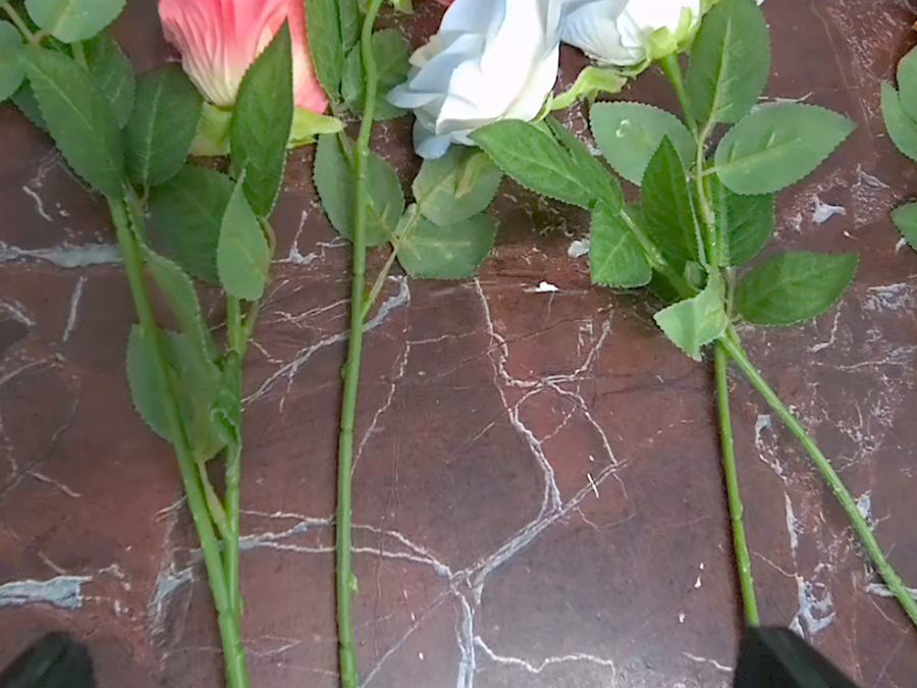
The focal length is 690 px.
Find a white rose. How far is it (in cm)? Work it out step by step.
Location: (487, 65)
Edge pixels: (388, 95), (557, 28)
Size in pixels = sqrt((557 - 388)**2 + (95 - 28)**2) = 182 px
Real size ~ 6.9 cm
Depth = focal length * real size / size in pixels = 690 * 6.9 / 182 = 26.2 cm
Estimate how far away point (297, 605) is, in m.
0.24
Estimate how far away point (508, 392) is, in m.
0.28
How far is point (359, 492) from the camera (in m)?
0.25
